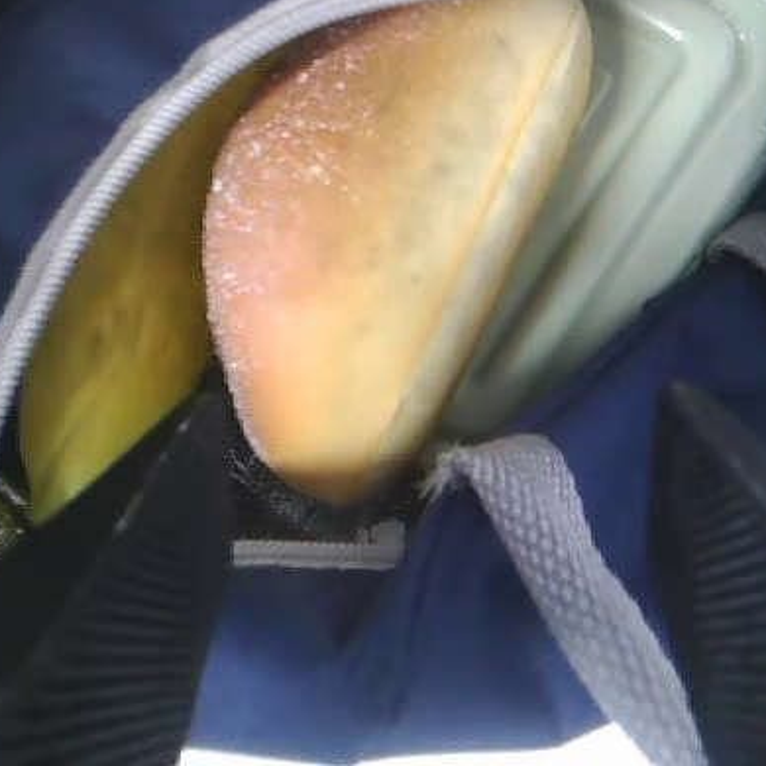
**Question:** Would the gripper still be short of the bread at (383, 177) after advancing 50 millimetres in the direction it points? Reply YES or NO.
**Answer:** YES

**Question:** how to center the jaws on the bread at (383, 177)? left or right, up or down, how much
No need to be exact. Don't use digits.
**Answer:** left: eight millimetres, then up: fourteen millimetres

